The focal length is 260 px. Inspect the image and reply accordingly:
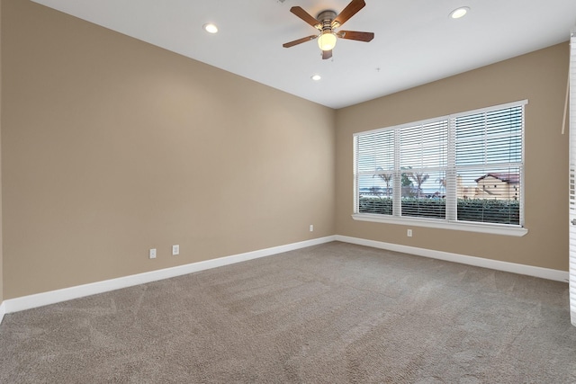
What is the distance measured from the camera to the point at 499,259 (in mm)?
3654

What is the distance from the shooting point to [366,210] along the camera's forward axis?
17.5 feet

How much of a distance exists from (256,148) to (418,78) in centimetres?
279

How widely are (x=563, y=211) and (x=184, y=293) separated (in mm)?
4560

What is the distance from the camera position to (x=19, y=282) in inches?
96.4

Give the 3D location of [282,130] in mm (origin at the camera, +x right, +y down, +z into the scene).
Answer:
(-104, -1093, 4680)

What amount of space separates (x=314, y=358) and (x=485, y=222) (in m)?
3.47

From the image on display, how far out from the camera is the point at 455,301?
267 cm

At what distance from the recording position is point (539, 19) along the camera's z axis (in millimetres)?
2693

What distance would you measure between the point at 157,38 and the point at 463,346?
4236mm

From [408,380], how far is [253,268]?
2508 millimetres

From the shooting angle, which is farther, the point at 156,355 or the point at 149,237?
the point at 149,237

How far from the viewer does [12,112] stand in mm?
2406

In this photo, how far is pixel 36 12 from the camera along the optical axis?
2508 millimetres

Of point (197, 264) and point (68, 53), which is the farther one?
point (197, 264)

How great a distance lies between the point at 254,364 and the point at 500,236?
376cm

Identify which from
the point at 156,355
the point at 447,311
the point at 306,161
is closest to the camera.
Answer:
the point at 156,355

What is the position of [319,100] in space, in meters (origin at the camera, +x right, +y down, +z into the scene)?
(0.63, -1.81, 5.16)

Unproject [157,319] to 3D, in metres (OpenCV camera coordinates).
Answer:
(-1.14, 1.12, 2.30)

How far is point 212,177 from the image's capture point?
3775 millimetres

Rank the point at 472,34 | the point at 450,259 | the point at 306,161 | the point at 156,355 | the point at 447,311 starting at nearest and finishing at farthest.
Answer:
the point at 156,355 → the point at 447,311 → the point at 472,34 → the point at 450,259 → the point at 306,161

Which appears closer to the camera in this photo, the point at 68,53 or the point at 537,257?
the point at 68,53

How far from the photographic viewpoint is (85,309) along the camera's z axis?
2.47 meters
